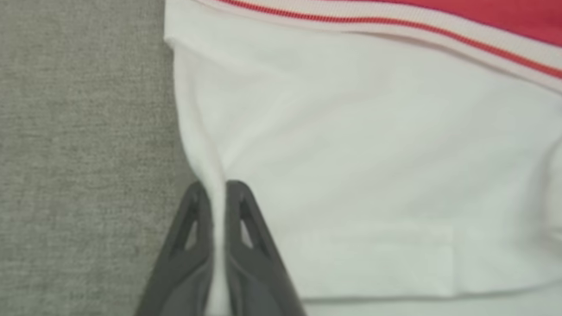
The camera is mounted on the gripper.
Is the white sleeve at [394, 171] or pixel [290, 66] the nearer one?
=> the white sleeve at [394, 171]
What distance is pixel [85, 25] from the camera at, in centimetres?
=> 15.2 centimetres
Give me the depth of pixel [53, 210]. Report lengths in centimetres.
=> 10.7 centimetres
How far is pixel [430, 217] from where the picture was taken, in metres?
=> 0.114 metres
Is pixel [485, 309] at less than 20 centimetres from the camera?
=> yes
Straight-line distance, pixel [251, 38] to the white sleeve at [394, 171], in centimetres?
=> 6.6 centimetres
